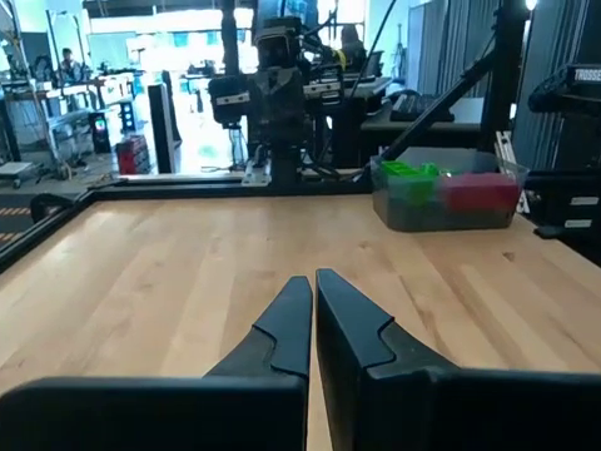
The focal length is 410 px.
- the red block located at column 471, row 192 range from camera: 22 in
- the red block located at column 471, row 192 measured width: 2 in
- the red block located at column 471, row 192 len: 4 in
